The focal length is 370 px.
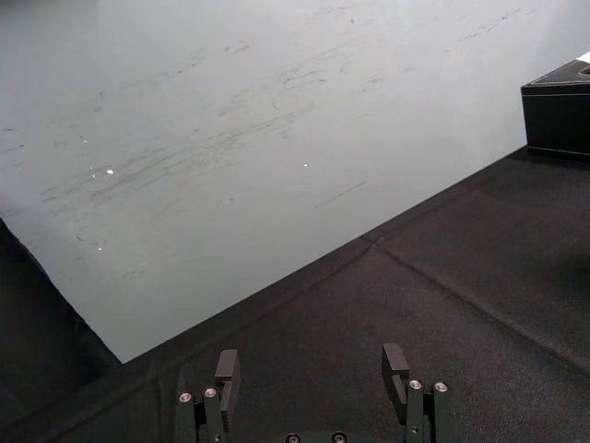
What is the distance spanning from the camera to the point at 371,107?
0.71 meters

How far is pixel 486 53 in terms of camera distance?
0.75 m

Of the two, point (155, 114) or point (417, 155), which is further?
point (417, 155)

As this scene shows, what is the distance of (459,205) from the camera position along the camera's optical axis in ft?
1.81

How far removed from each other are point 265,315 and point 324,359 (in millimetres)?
148

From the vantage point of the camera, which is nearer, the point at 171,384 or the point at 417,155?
the point at 171,384

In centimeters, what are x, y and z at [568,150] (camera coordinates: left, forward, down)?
(-37.4, 50.1, -9.8)

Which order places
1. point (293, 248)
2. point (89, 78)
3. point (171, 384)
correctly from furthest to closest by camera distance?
point (293, 248), point (89, 78), point (171, 384)

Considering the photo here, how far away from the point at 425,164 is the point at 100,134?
632mm

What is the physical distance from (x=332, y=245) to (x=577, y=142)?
1.471ft

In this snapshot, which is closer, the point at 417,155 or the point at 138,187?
the point at 138,187

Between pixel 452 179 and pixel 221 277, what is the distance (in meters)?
0.55

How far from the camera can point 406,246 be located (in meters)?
0.52

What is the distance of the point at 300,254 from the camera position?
761 millimetres

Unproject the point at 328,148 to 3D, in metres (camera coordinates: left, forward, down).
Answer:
(-0.059, 0.708, -0.142)

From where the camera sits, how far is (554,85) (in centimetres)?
49.0

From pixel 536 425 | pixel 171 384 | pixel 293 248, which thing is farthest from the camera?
pixel 293 248

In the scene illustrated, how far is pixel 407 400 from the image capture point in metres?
0.13

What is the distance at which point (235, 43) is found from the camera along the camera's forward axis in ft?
1.99

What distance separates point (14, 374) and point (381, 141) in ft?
2.45

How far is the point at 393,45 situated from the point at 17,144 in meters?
0.67

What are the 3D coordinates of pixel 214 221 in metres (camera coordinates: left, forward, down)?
(0.157, 0.685, -0.001)

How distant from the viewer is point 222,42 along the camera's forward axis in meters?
0.60
